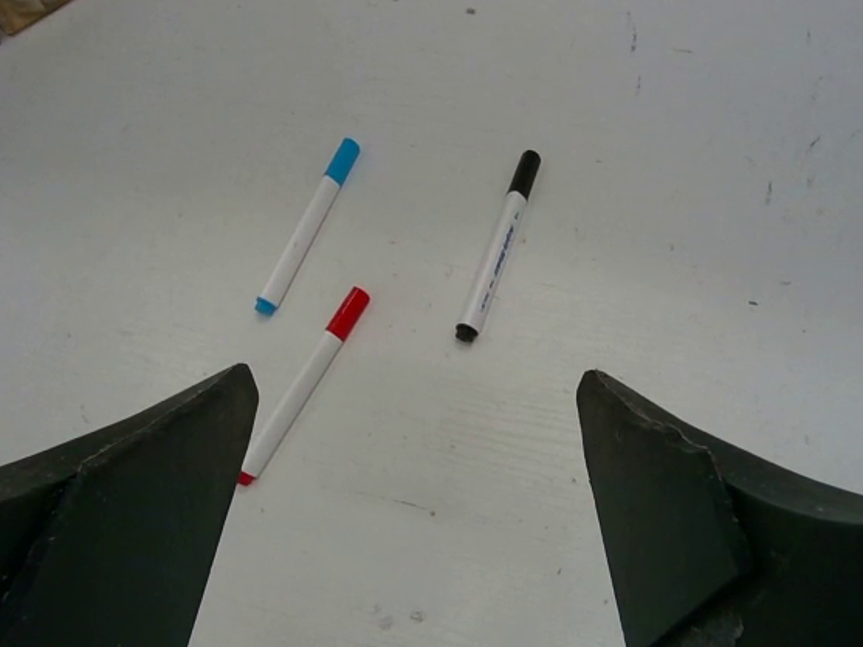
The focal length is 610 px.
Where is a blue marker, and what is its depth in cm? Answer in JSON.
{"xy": [304, 228], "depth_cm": 36.3}
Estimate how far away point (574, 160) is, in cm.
36.5
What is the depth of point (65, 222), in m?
0.398
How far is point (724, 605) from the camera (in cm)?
7.6
